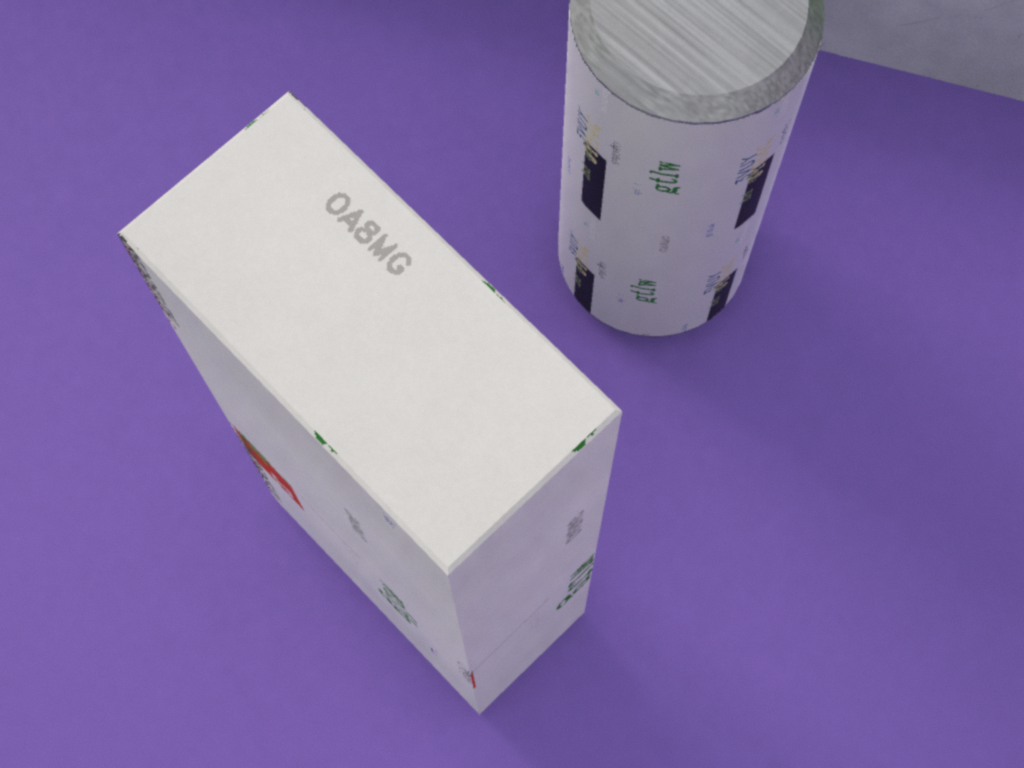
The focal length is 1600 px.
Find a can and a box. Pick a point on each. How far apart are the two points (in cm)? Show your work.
Can: pixel (674, 149), depth ≈ 33.7 cm
Box: pixel (386, 394), depth ≈ 25.6 cm
Offset in the image plane ≈ 7.5 cm
Depth offset = 33.7 - 25.6 = 8.1 cm
Total distance = √(offset in the image plane² + depth offset²) = √(7.5² + 8.1²) = 11.0 cm
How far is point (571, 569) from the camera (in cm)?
34.6
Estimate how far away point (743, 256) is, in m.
0.416
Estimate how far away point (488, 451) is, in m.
0.253
